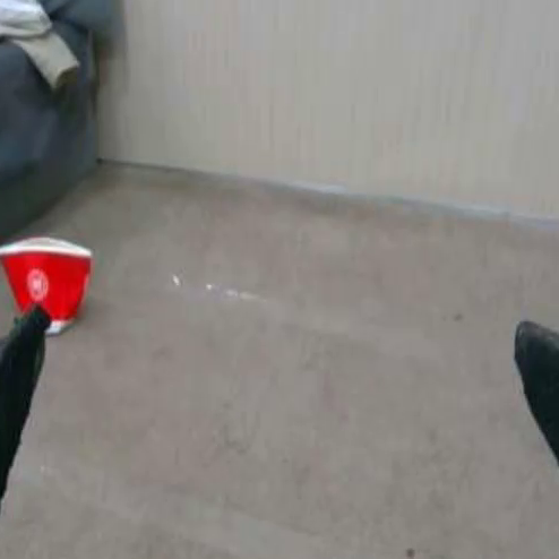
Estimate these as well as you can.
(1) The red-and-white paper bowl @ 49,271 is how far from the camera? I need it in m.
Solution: 0.871 meters
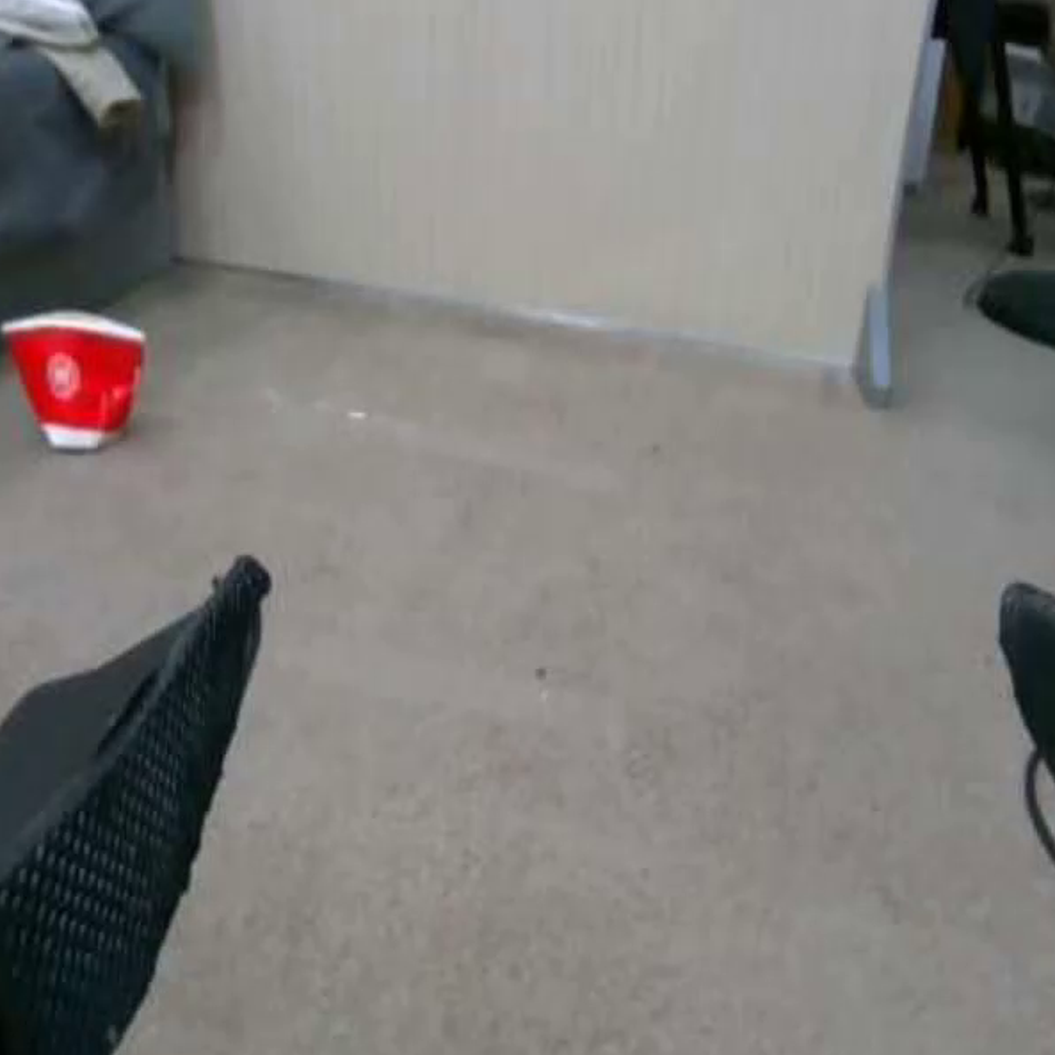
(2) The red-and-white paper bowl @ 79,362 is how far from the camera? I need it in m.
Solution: 0.958 meters
